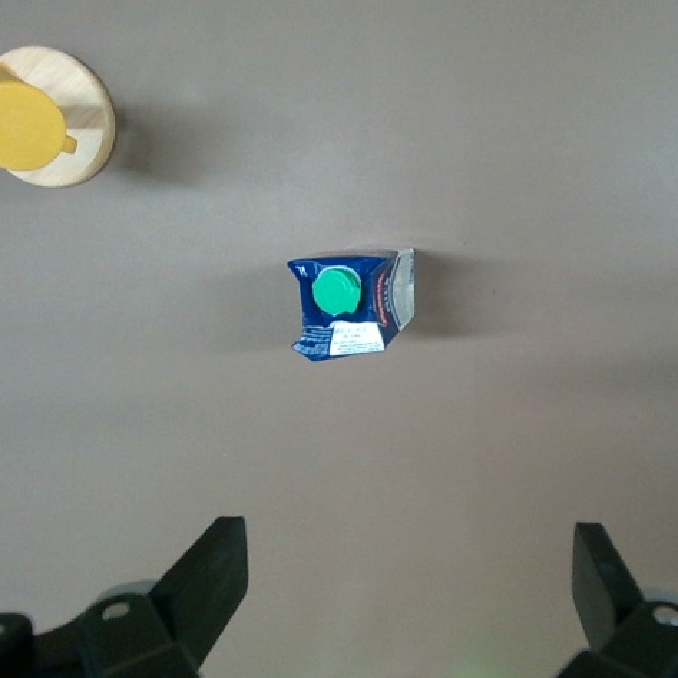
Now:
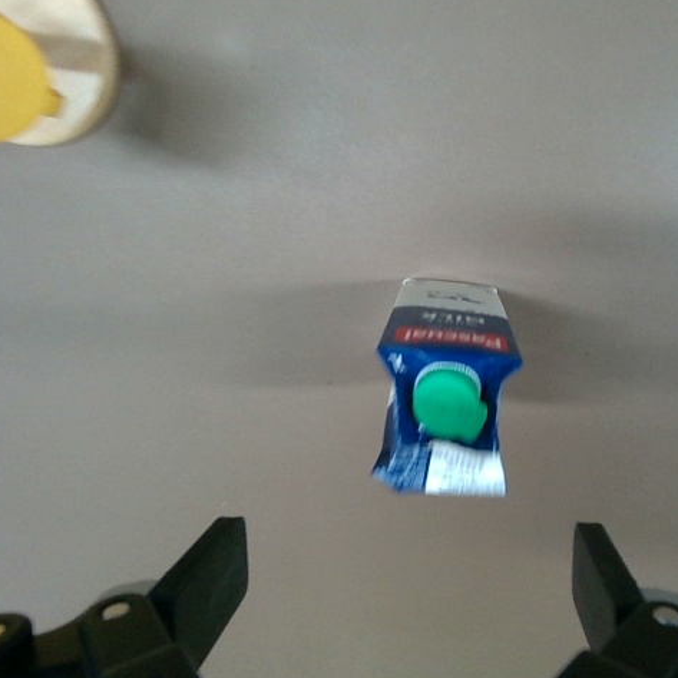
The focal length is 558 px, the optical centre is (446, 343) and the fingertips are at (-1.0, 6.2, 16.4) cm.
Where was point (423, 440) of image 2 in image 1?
[326, 323]
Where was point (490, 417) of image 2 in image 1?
[364, 297]
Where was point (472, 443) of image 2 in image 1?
[354, 316]
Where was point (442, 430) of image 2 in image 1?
[334, 310]
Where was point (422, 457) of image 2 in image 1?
[326, 334]
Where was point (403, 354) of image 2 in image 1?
[305, 265]
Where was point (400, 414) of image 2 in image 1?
[305, 303]
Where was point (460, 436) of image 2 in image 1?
[346, 312]
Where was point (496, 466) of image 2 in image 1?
[374, 332]
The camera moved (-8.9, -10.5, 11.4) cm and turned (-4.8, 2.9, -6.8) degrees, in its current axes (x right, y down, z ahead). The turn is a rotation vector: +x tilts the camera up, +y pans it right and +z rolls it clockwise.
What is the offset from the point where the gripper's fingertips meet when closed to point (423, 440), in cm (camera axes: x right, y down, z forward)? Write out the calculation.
In image 1: (326, 323)
Lens distortion: small
With the camera's turn undone = (326, 323) rotated by (4.8, -2.9, 6.8) degrees = (301, 259)
Shift in y = 259 - 440 = -181 px
Pixels from centre = 259 - 343 = -84 px
Depth = (focal length · move down - pixels from centre · move ahead) / shift = (558 · (-10.5) - (-84) · 11.4) / (-181) = (-5859 - (-957.6)) / (-181) = -4901.4 / (-181) = 27.1 cm
Right of the camera = (x - centre x) · depth / focal length = (423 - 446) · 27.1 / 558 = -1.1 cm
Down from the camera = (y - centre y) · depth / focal length = (440 - 343) · 27.1 / 558 = 4.7 cm
From the fingertips = (right, down, depth) - fingertips = (-1.1, 4.7, 27.1) - (-1.0, 6.2, 16.4) = (-0.1, -1.5, 10.7) cm
Is that point where the fingertips would close? no
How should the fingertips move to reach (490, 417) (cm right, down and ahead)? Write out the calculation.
In image 1: (364, 297)
Lens distortion: small
With the camera's turn undone = (364, 297) rotated by (4.8, -2.9, 6.8) degrees = (343, 238)
Shift in y = 238 - 417 = -179 px
Pixels from centre = 238 - 343 = -105 px
Depth = (focal length · move down - pixels from centre · move ahead) / shift = (558 · (-10.5) - (-105) · 11.4) / (-179) = (-5859 - (-1197)) / (-179) = -4662 / (-179) = 26.0 cm
Right of the camera = (x - centre x) · depth / focal length = (490 - 446) · 26.0 / 558 = 2.1 cm
Down from the camera = (y - centre y) · depth / focal length = (417 - 343) · 26.0 / 558 = 3.4 cm
From the fingertips = (right, down, depth) - fingertips = (2.1, 3.4, 26.0) - (-1.0, 6.2, 16.4) = (3.1, -2.8, 9.6) cm
Is that point where the fingertips would close? no
